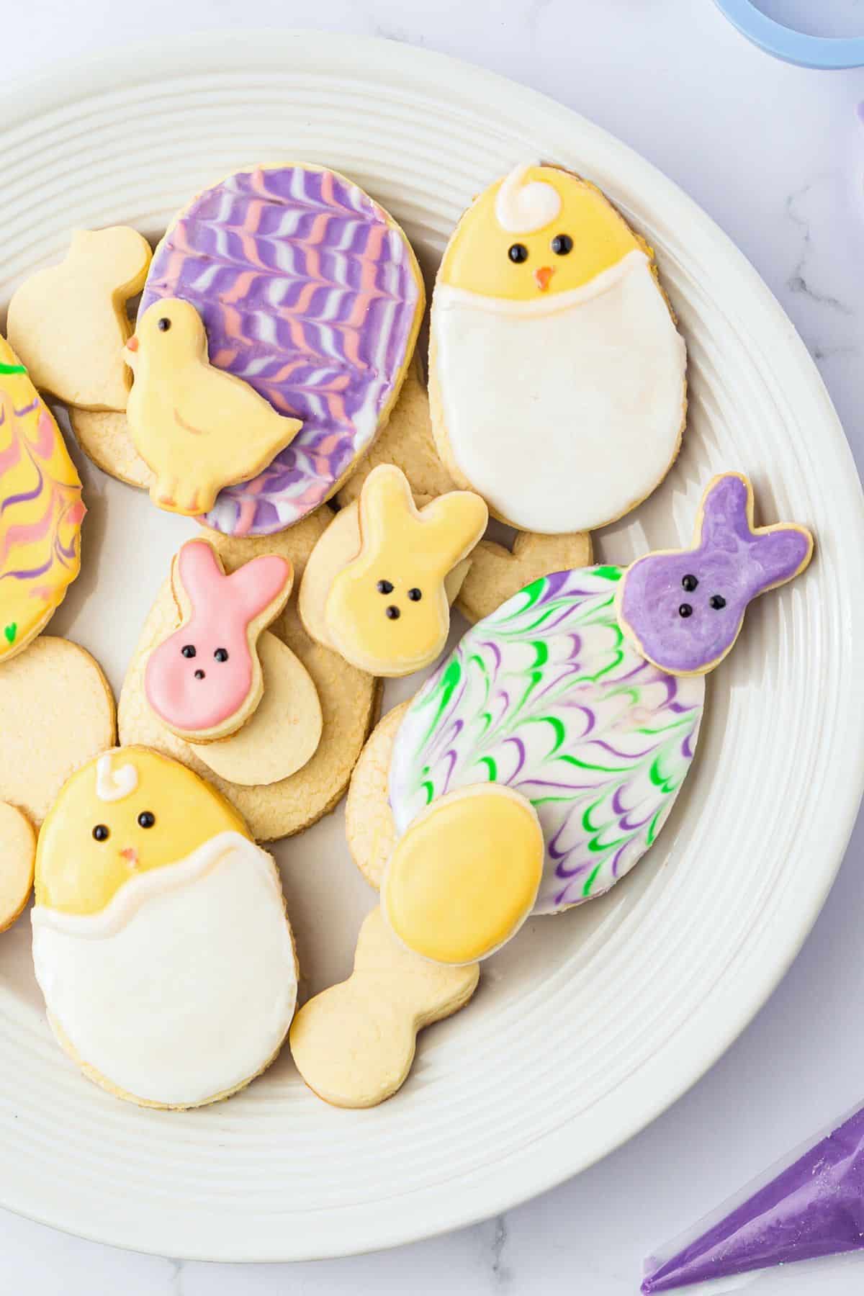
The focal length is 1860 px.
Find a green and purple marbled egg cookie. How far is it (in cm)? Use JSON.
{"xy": [556, 730], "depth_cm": 43.6}
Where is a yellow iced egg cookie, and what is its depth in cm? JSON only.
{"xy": [554, 356], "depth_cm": 43.9}
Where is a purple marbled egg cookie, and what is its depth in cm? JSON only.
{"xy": [297, 322], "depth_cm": 44.8}
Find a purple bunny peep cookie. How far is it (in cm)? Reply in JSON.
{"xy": [709, 582], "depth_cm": 42.8}
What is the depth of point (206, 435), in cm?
43.8
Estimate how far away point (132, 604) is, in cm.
46.9
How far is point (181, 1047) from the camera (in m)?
0.44
